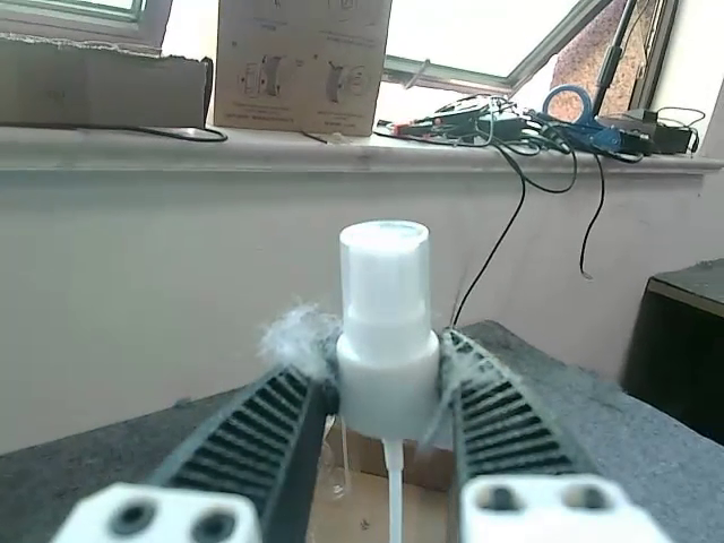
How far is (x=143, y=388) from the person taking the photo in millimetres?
487

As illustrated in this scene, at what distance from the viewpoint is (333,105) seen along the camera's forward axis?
508 millimetres

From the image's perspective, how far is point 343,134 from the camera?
0.527m

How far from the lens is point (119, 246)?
419 mm

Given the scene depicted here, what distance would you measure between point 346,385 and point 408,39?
1019 millimetres

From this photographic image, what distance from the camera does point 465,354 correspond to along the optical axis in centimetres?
12.0

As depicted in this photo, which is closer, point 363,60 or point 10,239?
point 10,239

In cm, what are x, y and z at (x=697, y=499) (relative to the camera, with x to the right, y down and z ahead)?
(30.8, 21.1, 46.8)

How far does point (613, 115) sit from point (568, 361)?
443 mm

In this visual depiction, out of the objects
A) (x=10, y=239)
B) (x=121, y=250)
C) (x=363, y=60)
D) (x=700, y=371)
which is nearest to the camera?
(x=10, y=239)

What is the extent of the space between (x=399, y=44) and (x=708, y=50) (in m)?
0.572

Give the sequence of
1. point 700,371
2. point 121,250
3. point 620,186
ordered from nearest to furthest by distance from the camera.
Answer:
point 121,250, point 620,186, point 700,371

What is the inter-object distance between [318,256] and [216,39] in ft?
0.725

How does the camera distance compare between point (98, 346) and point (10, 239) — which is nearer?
point (10, 239)

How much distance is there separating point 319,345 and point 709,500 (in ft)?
1.686

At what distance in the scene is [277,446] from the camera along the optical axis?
0.313 feet

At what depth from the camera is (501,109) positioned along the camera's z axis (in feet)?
2.193

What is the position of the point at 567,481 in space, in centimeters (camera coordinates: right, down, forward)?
(3.2, 3.3, 8.1)

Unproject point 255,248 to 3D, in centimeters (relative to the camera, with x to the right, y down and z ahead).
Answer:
(-10.2, -2.1, 49.0)

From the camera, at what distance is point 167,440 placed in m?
0.484

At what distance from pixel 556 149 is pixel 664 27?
0.563 m

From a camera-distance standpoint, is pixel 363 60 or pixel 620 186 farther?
pixel 620 186

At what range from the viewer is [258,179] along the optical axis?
46.0cm
